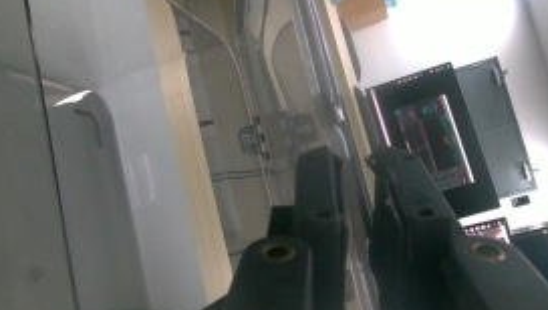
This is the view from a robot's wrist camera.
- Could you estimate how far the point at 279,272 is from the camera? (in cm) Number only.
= 6.5
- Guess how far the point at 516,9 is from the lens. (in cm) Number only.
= 363.5
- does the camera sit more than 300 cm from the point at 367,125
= no
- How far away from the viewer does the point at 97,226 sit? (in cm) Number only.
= 27.3
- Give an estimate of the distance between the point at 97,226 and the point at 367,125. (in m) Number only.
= 1.546
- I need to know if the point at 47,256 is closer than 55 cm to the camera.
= yes
